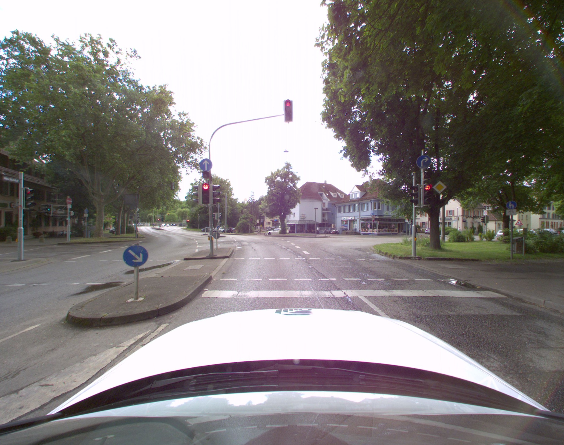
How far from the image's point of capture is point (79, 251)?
50.4 ft

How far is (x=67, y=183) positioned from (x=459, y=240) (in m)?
45.5

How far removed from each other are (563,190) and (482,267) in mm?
13639

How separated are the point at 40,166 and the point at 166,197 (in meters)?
17.5

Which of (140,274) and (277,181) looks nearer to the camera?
(140,274)

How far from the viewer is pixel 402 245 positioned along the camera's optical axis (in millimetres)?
18481

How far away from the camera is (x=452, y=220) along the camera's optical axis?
4998 cm

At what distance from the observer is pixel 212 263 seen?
29.5 feet

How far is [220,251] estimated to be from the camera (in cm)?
1236

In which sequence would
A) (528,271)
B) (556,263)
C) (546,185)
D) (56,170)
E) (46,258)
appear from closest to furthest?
(528,271) → (556,263) → (46,258) → (546,185) → (56,170)

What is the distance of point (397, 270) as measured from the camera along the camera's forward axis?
7628 millimetres

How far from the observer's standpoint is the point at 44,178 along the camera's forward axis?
26.3 meters

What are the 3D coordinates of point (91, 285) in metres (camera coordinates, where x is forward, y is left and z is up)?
(6.26, 5.15, -1.69)

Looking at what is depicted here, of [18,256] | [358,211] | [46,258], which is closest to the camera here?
[46,258]

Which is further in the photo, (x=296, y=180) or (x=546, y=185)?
(x=296, y=180)

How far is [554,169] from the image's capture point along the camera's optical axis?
13.7 m

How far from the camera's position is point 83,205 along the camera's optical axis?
93.7ft

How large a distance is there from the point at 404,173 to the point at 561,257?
29.6ft

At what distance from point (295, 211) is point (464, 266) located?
50.6 metres

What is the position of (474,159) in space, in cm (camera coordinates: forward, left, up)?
(1046, -933, 303)

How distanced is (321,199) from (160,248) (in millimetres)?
47134

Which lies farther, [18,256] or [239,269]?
[18,256]

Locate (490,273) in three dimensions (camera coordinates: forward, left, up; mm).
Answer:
(7038, -6844, -1641)
